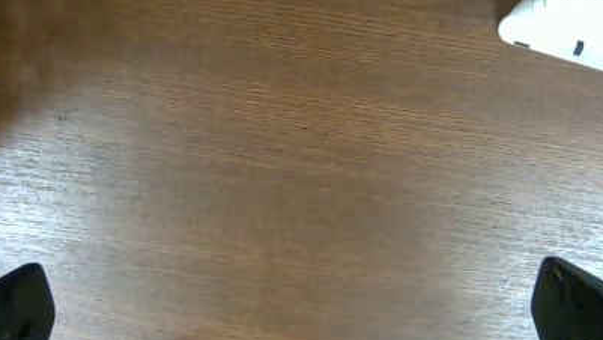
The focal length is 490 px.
<question>Distance the end effector must still advance to come level with the white Pantene sachet?
A. 131 millimetres B. 278 millimetres</question>
<answer>A.</answer>
<question>In the wrist camera's image, what's the vertical gap between the white Pantene sachet and the gripper's pointing direction?</question>
<answer>19 millimetres up</answer>
<question>Could you tell me how far to the left or right the white Pantene sachet is from the fingers?
A. 126 millimetres to the left B. 126 millimetres to the right</question>
<answer>B.</answer>
